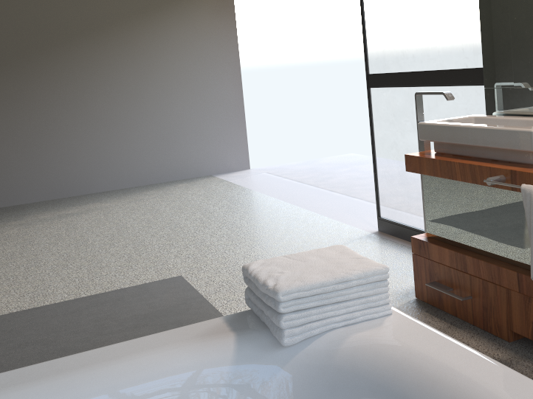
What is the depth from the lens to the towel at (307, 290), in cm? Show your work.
Opposite edges: (245, 300), (388, 272)
Actual size parallel to the image plane ≈ 39.5 cm
Size in the image = √((388 − 245)² + (300 − 272)²) = 146 px
Focal length ≈ 650 px
Depth = focal length × actual size / size in the image = 650 × 39.5 / 146 = 175.9 cm
